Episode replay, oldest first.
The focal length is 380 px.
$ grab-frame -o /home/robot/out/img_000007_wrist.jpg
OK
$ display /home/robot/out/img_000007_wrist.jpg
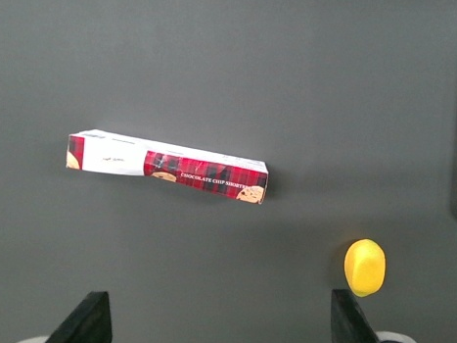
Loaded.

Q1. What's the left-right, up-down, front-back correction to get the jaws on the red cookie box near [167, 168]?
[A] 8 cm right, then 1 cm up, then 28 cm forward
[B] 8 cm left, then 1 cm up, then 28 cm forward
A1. [B]

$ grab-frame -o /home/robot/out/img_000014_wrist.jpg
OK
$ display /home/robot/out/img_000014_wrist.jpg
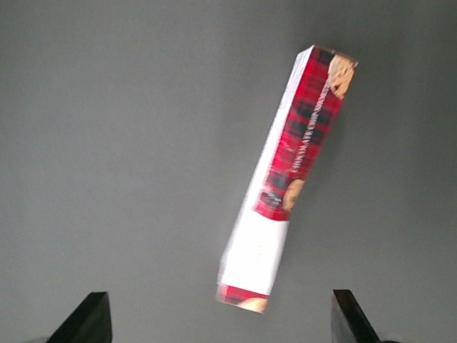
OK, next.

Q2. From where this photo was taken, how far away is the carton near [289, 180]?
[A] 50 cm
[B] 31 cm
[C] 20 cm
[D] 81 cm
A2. [B]

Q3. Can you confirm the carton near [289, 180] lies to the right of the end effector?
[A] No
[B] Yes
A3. [B]

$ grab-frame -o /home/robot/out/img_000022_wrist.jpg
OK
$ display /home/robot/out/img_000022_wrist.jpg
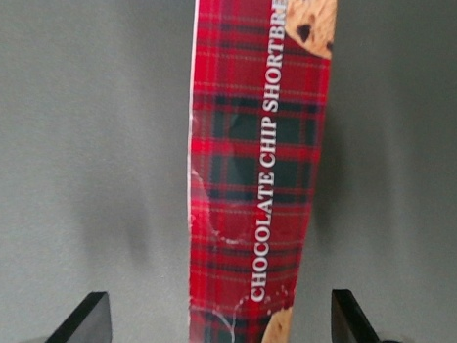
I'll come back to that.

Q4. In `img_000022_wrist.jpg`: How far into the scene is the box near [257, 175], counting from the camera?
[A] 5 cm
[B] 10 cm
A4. [B]

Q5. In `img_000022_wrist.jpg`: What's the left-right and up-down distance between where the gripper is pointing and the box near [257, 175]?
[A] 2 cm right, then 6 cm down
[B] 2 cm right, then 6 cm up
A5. [B]

